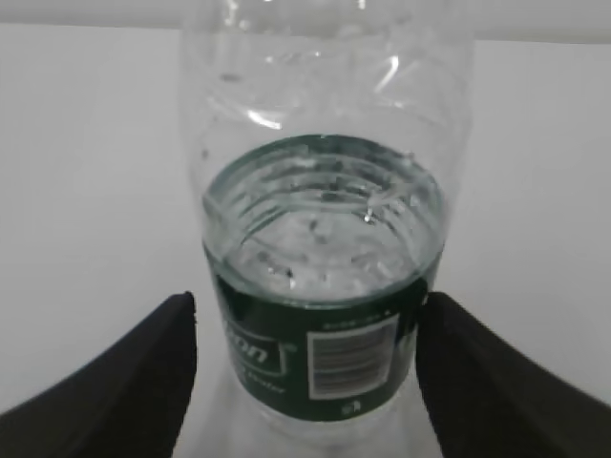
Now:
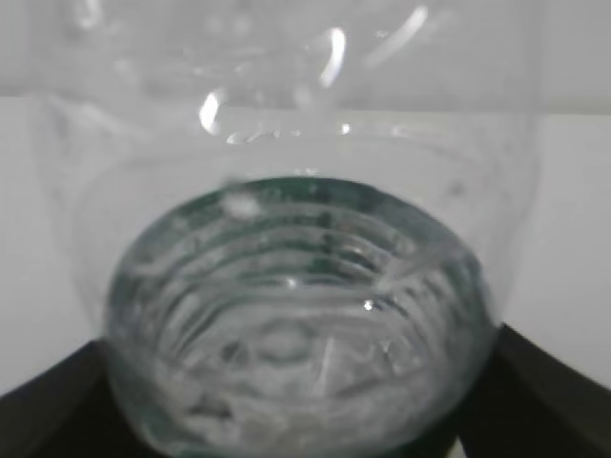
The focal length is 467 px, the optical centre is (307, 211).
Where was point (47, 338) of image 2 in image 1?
[144, 189]
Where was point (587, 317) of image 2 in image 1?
[503, 178]
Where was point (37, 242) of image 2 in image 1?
[121, 133]
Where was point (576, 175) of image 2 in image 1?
[522, 89]
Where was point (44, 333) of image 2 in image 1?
[141, 186]
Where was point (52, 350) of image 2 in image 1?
[149, 195]
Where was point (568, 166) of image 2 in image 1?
[518, 83]
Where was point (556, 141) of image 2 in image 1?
[514, 64]
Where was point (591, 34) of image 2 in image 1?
out of view
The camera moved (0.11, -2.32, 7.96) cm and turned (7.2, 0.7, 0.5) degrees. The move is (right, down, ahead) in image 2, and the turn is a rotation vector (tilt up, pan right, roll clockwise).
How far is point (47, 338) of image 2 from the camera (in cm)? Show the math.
Match in image 1: (144, 189)
Lens distortion: small
Without the rotation = (144, 189) rotated by (-7.2, -0.7, -0.5) degrees = (137, 249)
Shift in x = 137 - 47 = 90 px
Pixels from centre = 137 - 307 = -170 px
Depth = (focal length * move right - pixels from centre * move ahead) / shift = (467 * 0.11 - (-170) * 7.96) / 90 = (51.37 - (-1353.2)) / 90 = 1404.57 / 90 = 15.6 cm
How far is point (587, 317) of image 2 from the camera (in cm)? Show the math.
Match in image 1: (503, 178)
Lens distortion: small
Without the rotation = (503, 178) rotated by (-7.2, -0.7, -0.5) degrees = (496, 235)
Shift in x = 496 - 587 = -91 px
Pixels from centre = 496 - 307 = 189 px
Depth = (focal length * move right - pixels from centre * move ahead) / shift = (467 * 0.11 - 189 * 7.96) / (-91) = (51.37 - 1504.44) / (-91) = -1453.07 / (-91) = 16.0 cm
